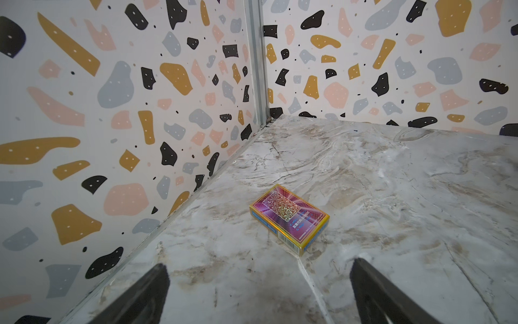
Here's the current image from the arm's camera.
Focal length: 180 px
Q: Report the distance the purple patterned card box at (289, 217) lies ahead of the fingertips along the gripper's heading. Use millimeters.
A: 116 millimeters
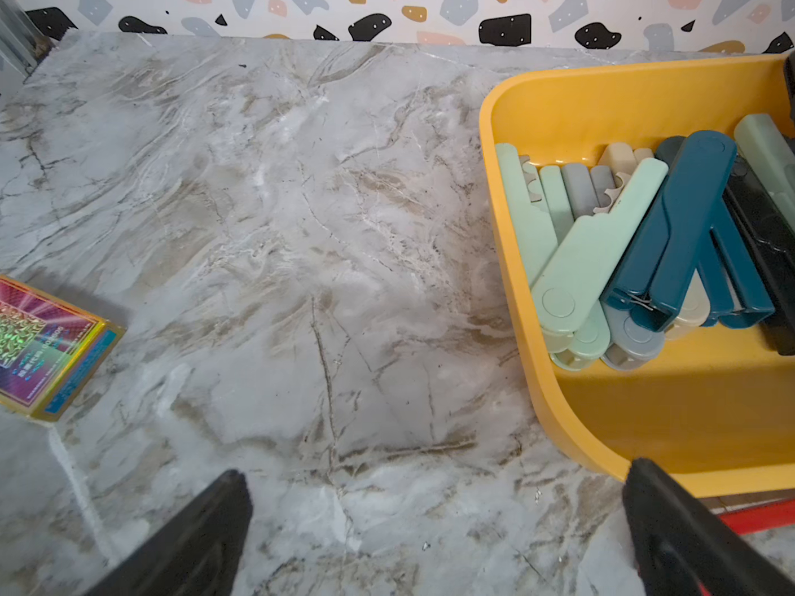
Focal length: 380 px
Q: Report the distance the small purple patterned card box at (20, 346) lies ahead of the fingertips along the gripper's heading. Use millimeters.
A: 121 millimeters
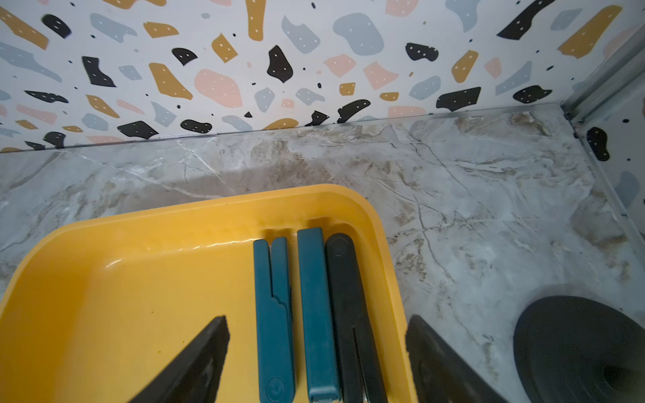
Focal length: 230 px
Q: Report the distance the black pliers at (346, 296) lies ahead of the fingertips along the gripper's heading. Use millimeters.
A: 93 millimeters
